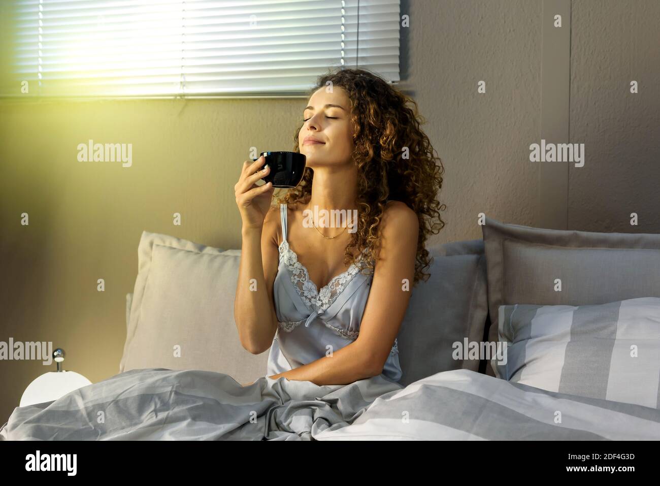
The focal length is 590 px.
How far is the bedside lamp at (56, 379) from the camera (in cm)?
175.2
